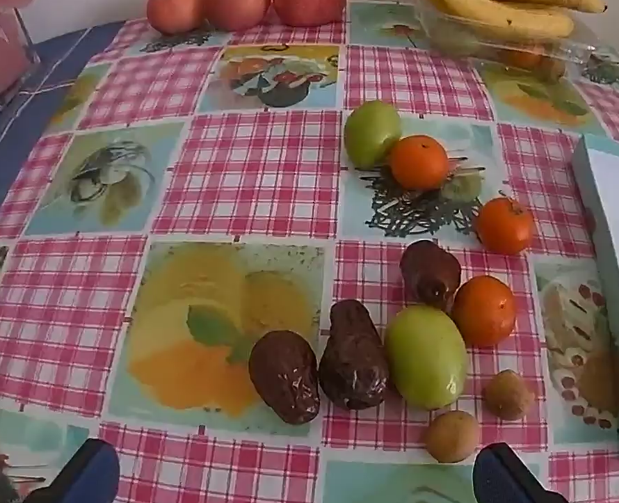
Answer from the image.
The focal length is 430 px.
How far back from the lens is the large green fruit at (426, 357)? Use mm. 182 millimeters
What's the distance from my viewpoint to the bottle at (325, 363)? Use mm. No bottle in view, so I can't say.
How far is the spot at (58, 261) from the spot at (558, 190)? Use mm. 367 millimeters
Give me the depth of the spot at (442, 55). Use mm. 387 millimeters
